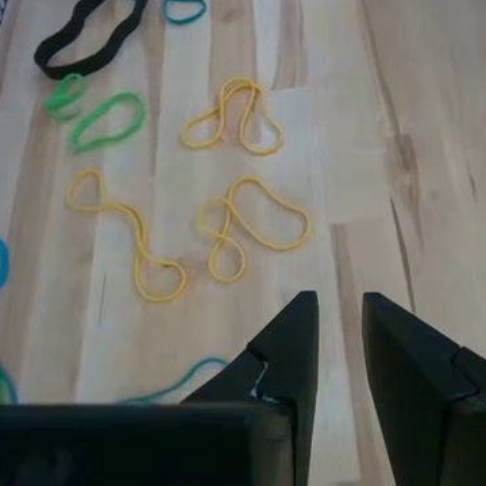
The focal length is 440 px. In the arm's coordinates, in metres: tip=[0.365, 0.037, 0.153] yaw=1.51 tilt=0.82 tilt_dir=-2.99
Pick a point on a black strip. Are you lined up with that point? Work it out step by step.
Black strip: pixel (85, 66)
Where the gripper would land if it went straight down: (386, 389)
Offset right in the picture ≈ -0.250 m
Offset up in the picture ≈ 0.282 m
Picture right, in the arm's axes = (cos(yaw), sin(yaw)) = (cos(1.51), sin(1.51)) = (0.061, 0.998)
Picture up, in the arm's axes = (-sin(yaw), cos(yaw)) = (-0.998, 0.061)
Move = offset right × picture right + offset up × picture up = -0.250 × (0.061, 0.998) + 0.282 × (-0.998, 0.061) = (-0.297, -0.232) m
Goal = tip + move = (0.365, 0.037) + (-0.297, -0.232) = (0.068, -0.195) m
Length of the move = √((-0.297)² + (-0.232)²) = 0.377 m
Lined up (within 0.02 m)? 0.377 ≥ 0.02, so no
